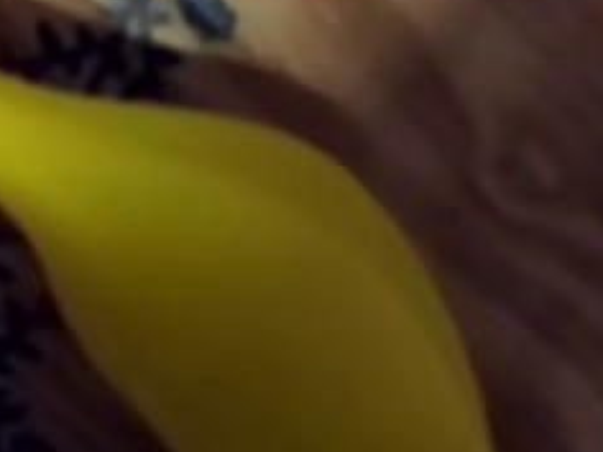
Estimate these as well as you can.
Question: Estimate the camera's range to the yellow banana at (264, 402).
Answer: 0.10 m

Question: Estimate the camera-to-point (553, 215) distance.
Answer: 0.12 m

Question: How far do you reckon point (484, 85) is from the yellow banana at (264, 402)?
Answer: 0.04 m

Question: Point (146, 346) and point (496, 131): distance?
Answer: 0.05 m

